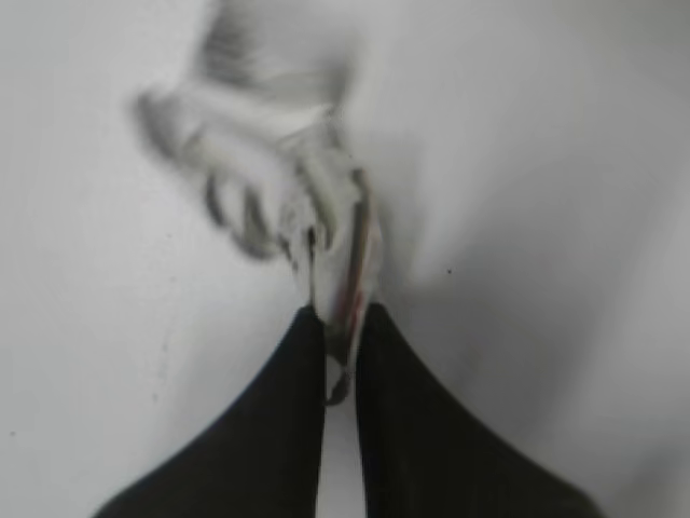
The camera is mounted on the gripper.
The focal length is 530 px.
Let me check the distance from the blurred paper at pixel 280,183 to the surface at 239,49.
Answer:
0.029 m
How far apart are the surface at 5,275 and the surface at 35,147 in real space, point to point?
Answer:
0.030 m
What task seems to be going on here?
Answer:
The gripper seems to be picking up a crumpled piece of thin, whitish material from a pale surface.
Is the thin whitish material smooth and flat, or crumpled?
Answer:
It is crumpled, with uneven folds and dark creases or marks.
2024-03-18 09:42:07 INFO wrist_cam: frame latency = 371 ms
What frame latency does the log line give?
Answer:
371 ms
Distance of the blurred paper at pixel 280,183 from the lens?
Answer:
0.118 m
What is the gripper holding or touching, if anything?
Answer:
Its dark jaw tips are at the end of a crumpled, whitish piece that looks like paper or thin plastic.
